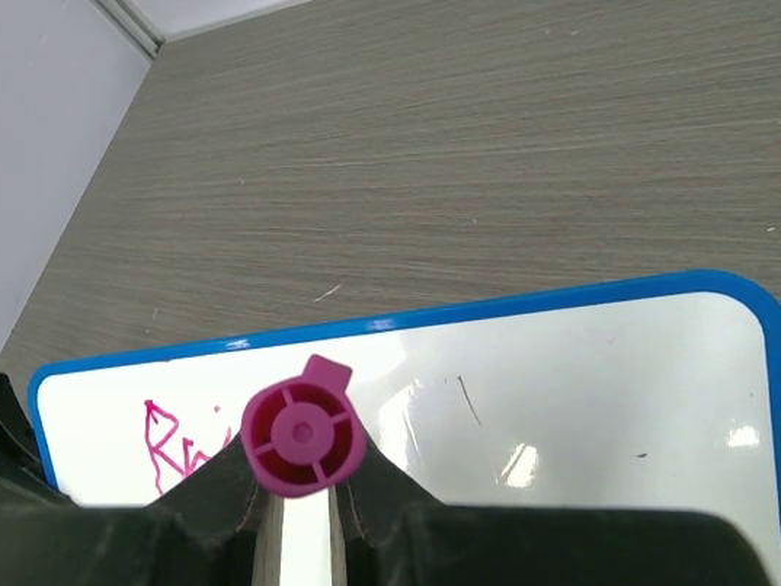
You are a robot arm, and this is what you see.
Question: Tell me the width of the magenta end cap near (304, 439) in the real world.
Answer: approximately 1.7 cm

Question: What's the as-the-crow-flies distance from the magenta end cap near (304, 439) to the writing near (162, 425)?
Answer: approximately 17.2 cm

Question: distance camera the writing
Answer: approximately 24.2 cm

